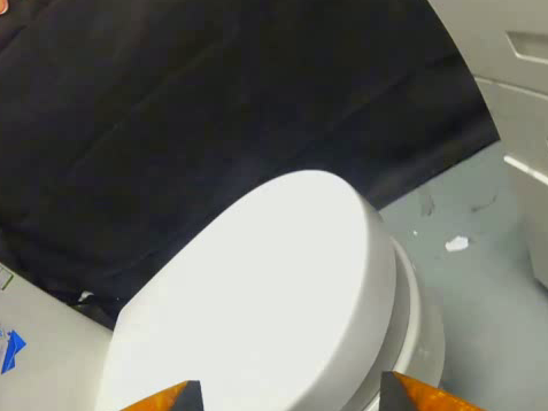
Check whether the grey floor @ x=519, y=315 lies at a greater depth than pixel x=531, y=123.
Yes
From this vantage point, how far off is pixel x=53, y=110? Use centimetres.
Roughly 81.5 cm
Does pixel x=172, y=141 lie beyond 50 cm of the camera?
Yes
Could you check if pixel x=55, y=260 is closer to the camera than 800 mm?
No
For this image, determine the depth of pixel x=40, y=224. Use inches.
Roughly 39.1 in
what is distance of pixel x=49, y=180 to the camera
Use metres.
Roughly 0.922 m
